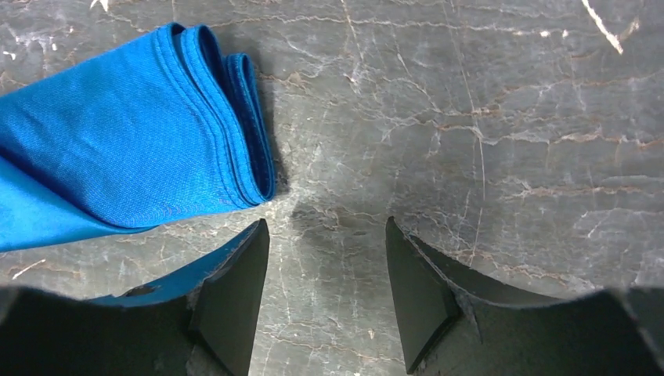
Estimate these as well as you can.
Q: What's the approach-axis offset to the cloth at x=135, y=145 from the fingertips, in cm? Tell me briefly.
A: Around 3.7 centimetres to go.
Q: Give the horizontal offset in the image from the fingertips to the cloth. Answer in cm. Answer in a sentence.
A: I'd say 9.2 centimetres left.
